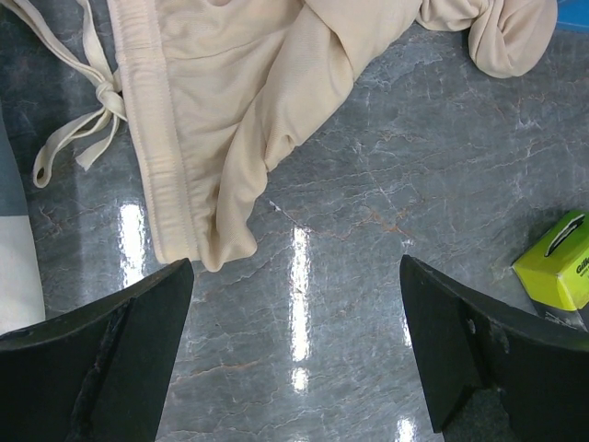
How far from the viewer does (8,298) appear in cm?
19.5

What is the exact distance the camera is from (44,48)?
9.55 inches

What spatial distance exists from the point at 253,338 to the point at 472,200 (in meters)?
0.249

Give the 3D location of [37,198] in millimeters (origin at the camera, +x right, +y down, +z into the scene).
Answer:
(-185, -17, 252)

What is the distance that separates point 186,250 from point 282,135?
108mm

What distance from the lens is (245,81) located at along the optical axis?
0.262m

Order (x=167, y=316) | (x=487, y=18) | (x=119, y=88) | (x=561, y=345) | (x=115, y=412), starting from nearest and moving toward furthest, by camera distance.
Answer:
(x=561, y=345) → (x=115, y=412) → (x=167, y=316) → (x=119, y=88) → (x=487, y=18)

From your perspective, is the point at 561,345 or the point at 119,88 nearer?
the point at 561,345

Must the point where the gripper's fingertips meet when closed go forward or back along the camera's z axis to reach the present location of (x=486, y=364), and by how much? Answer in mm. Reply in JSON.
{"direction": "back", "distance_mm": 69}

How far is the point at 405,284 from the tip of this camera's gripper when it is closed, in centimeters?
4.4

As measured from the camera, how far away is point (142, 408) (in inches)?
4.01

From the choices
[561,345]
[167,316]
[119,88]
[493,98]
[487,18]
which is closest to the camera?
[561,345]

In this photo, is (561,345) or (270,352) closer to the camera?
(561,345)

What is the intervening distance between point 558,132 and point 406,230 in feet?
0.681

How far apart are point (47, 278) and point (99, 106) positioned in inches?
5.13

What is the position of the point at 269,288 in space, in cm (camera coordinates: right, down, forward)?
(-2.6, 5.6, 30.8)

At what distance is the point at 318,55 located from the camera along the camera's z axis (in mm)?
256

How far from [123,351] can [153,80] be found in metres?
0.211

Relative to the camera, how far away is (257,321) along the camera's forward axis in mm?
308

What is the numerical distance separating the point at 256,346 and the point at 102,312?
0.236 metres

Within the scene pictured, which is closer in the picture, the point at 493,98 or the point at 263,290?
the point at 263,290

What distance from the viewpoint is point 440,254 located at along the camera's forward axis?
353mm

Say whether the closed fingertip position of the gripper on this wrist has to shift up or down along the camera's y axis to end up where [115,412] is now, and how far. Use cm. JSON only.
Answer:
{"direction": "down", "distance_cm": 2.8}

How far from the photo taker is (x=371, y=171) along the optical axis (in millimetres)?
323

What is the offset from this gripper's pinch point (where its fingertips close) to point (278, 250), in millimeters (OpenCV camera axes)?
(-17, 6, 157)

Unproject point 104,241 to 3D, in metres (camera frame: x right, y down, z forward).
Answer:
(-0.146, 0.014, 0.268)

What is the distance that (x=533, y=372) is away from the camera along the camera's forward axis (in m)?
0.064
